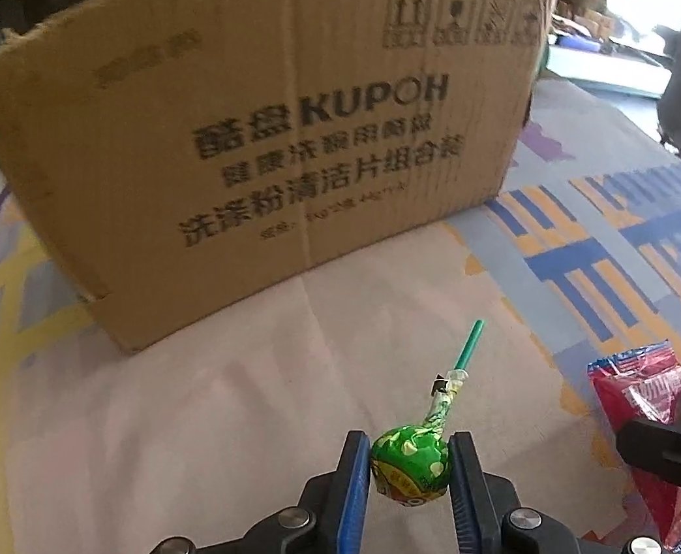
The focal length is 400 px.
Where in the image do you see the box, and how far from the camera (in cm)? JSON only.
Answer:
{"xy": [283, 140], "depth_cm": 14.0}

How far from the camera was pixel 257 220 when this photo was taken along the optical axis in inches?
6.36

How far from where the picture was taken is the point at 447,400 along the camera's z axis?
0.125m

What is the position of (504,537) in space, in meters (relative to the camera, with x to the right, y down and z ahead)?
(0.032, 0.052, 0.064)

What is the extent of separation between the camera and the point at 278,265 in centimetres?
18.7

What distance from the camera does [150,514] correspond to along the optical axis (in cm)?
12.7

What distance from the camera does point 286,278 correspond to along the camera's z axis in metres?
0.197

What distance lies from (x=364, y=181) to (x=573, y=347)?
12.3cm

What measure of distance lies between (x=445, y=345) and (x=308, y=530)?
11.5cm

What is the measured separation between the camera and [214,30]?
0.325ft

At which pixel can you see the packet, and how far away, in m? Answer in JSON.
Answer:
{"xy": [641, 390], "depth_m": 0.114}

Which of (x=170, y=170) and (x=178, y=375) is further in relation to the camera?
(x=178, y=375)

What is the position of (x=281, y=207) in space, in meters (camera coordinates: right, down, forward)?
(-0.025, -0.029, 0.163)

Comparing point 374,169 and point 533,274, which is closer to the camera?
point 374,169

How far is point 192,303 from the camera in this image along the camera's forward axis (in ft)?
0.571

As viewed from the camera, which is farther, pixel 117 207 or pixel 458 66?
pixel 458 66

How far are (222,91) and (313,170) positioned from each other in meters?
0.052

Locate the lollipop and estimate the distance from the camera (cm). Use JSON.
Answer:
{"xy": [411, 468], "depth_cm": 10.2}

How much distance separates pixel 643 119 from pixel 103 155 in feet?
9.815

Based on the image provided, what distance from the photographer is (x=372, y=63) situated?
13.1 cm
